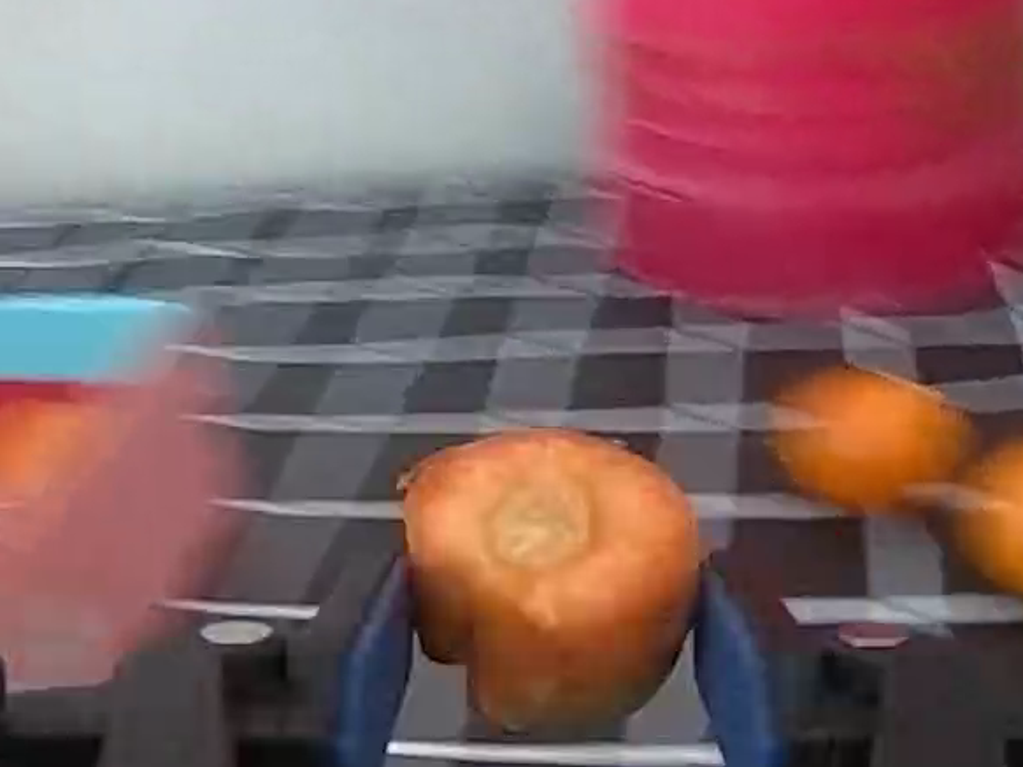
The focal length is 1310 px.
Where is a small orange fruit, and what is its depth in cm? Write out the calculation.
Position in the image: (853, 437)
Edges: (779, 420), (958, 465)
Apparent span = sqrt((958 - 779)^2 + (465 - 420)^2) = 185 px
Real span ≈ 4.1 cm
Depth = focal length * real span / apparent span = 1310 * 4.1 / 185 = 29.0 cm
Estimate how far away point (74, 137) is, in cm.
54.4
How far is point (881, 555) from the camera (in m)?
0.265
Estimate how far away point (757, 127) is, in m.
0.355
